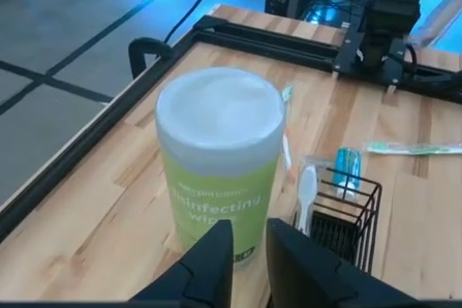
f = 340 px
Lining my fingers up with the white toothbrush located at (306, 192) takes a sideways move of 5.6 centimeters to the right.
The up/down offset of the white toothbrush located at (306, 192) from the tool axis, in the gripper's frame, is 4.9 centimeters down.
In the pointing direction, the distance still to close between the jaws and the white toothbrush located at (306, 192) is 14.7 centimeters.
